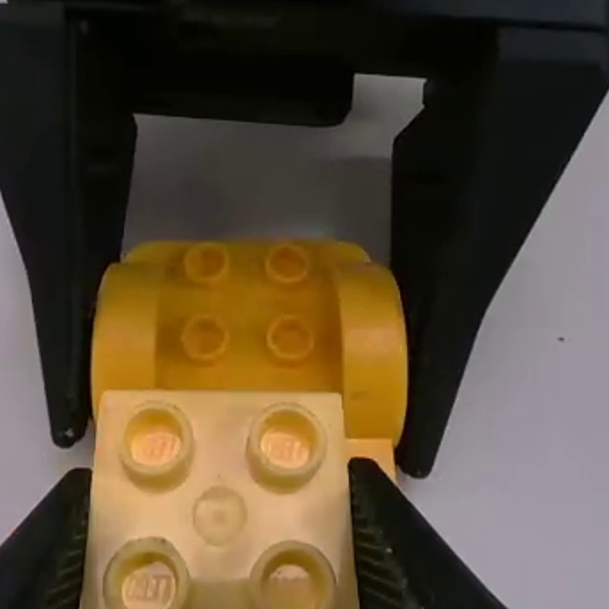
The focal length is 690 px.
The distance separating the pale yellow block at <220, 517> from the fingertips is 11 mm.
